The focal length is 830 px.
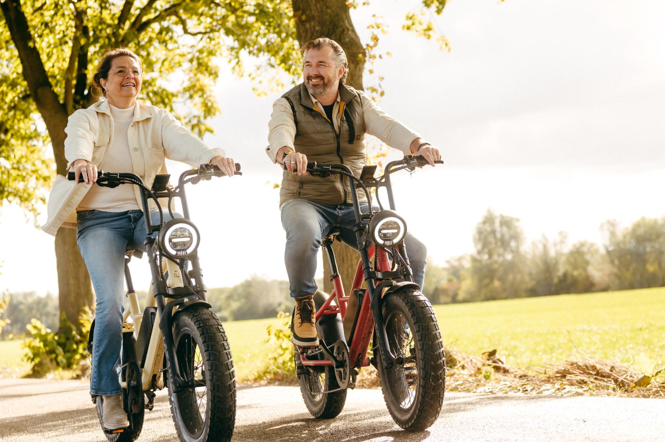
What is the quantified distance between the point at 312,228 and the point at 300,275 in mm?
317

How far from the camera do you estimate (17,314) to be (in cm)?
1526

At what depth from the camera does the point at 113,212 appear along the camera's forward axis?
462 centimetres

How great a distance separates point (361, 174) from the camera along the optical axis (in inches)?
186

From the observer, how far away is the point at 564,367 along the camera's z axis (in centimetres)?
691

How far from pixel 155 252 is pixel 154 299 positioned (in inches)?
13.5

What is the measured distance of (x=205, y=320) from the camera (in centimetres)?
390

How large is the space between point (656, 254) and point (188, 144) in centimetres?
7543

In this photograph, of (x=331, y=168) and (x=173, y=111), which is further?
(x=173, y=111)

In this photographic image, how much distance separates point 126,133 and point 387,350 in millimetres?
1920

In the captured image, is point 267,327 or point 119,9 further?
point 119,9

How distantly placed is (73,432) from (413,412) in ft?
7.98

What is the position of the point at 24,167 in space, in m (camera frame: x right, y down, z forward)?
(-7.67, -1.34, 20.40)

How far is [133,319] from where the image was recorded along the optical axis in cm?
472

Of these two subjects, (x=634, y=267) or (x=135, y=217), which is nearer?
(x=135, y=217)

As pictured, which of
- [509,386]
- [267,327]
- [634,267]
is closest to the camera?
[509,386]

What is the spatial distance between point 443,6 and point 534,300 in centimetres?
5386

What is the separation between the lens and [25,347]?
1423cm

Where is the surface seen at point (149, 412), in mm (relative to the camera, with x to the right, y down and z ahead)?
(-1319, 1381, 5948)

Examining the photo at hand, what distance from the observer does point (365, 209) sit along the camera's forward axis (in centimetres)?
480

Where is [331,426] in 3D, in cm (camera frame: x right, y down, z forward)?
(0, 120, 487)

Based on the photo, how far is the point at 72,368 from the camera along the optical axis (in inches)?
543

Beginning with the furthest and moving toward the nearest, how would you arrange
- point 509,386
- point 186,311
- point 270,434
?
1. point 509,386
2. point 270,434
3. point 186,311
